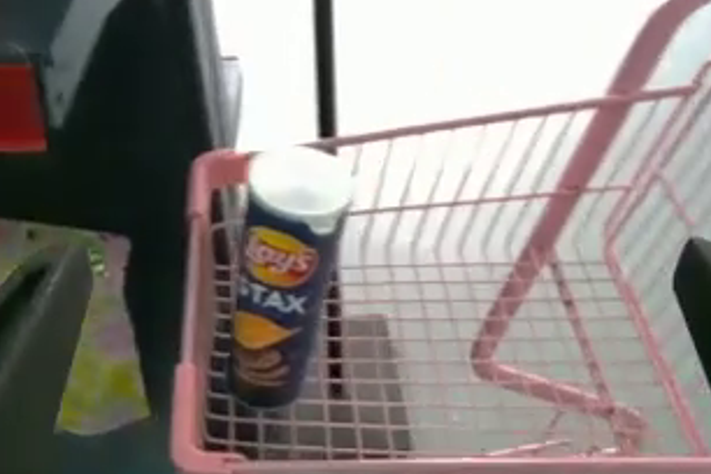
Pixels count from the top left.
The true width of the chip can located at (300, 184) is 6 cm.
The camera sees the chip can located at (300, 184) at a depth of 47 cm.
